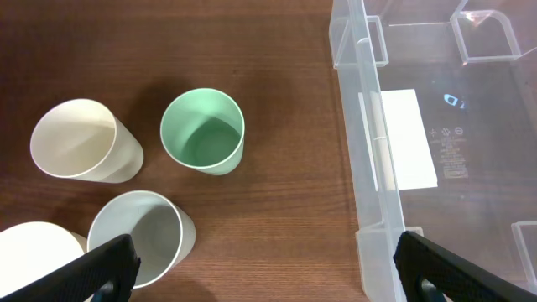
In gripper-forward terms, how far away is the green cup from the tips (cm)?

22.4cm.

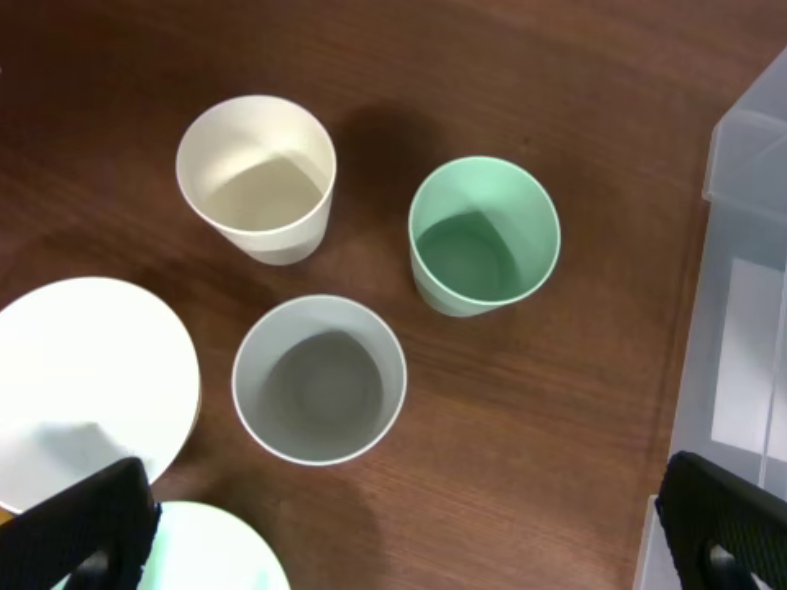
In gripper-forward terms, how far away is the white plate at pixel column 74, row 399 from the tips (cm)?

17.9cm.

